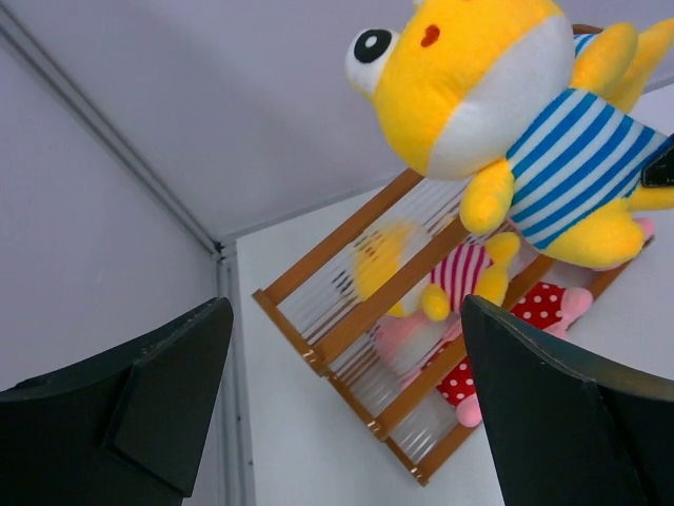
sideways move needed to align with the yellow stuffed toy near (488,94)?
Looks like 0.072 m to the right.
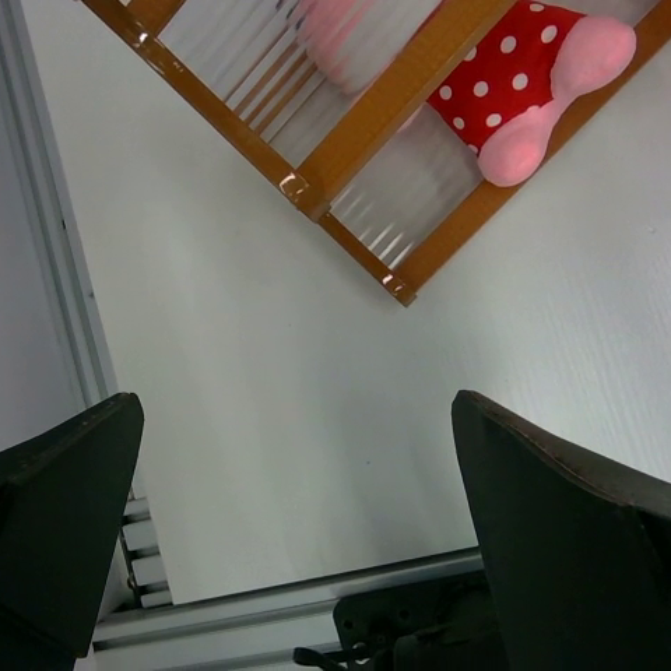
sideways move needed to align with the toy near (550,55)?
Looks like 0.130 m to the right.
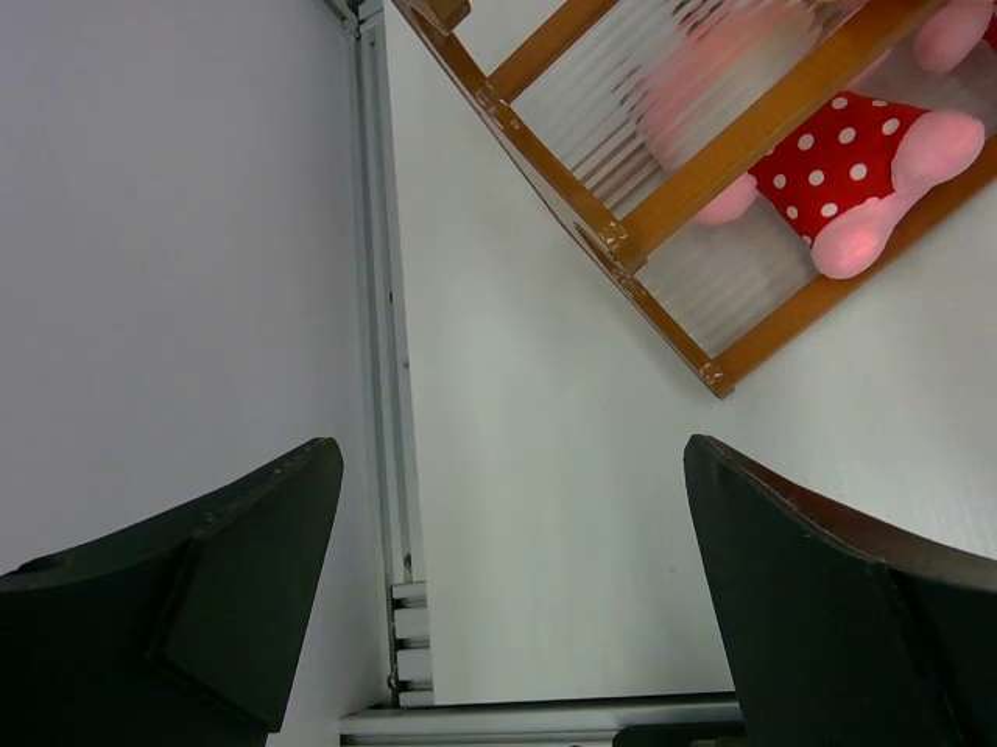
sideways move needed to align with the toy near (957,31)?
Looks like 0.229 m to the right.
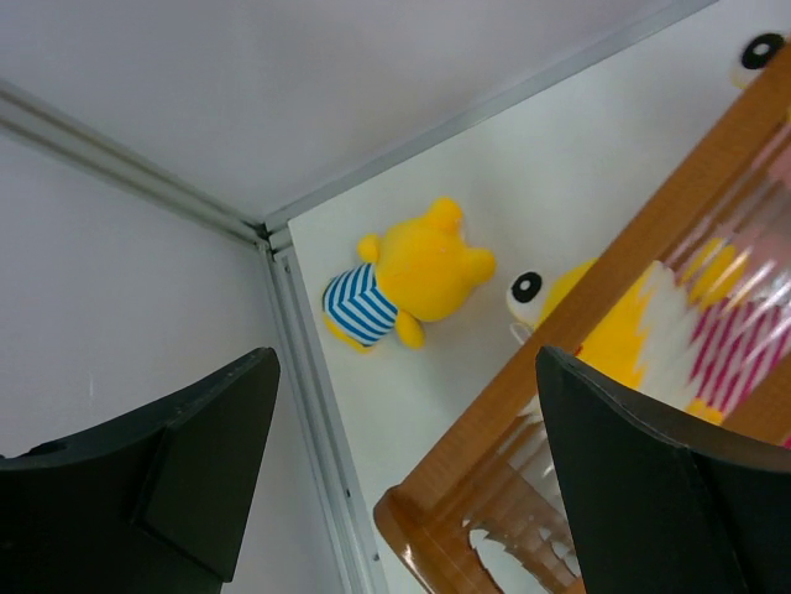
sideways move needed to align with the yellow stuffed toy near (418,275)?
Looks like 0.013 m to the right.
